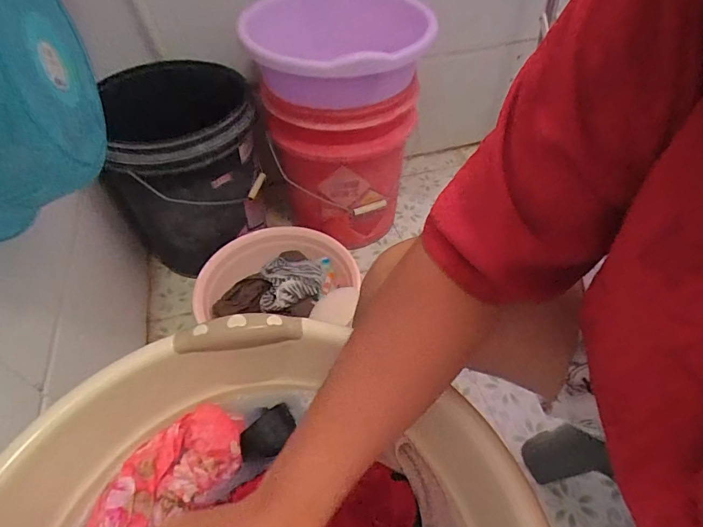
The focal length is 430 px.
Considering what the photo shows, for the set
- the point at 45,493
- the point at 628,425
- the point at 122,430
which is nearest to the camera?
the point at 628,425

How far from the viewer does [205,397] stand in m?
0.433

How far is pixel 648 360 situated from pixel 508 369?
0.188 m

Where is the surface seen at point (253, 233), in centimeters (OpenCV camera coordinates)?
(-22.0, -6.7, 95.6)

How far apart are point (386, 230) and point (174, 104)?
62.3 cm

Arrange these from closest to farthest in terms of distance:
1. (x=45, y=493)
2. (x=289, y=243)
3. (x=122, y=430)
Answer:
(x=45, y=493), (x=122, y=430), (x=289, y=243)

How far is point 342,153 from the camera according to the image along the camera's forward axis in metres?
0.809

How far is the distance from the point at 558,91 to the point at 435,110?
0.991 metres

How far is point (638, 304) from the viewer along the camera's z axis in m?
0.215

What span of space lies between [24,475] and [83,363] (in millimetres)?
403

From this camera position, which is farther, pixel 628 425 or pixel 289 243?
pixel 289 243

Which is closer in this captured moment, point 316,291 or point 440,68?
point 316,291

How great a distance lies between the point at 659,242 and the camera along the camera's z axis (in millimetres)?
190

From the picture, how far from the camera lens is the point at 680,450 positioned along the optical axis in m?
0.237

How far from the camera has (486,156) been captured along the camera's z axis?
0.265 m

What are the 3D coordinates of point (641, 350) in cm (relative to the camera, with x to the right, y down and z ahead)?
(15.6, 4.7, 23.0)

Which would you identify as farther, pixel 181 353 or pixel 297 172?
pixel 297 172

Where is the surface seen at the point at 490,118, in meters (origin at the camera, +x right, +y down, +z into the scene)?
(0.401, -0.418, 1.230)

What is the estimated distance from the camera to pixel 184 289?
1.008m

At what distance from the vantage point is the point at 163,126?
117.0cm

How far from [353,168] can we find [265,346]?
53.2 centimetres

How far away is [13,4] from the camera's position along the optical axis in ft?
1.172

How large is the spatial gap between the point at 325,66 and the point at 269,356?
47.1cm
